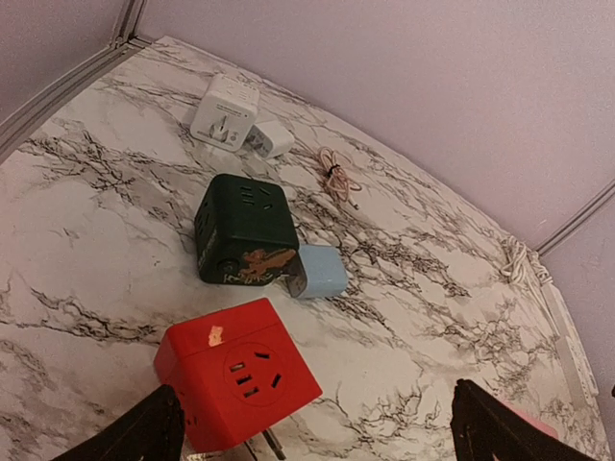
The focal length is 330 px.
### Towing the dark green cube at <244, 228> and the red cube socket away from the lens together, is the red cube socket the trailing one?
yes

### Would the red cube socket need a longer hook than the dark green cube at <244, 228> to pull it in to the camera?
no

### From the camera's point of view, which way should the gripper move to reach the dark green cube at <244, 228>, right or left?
left

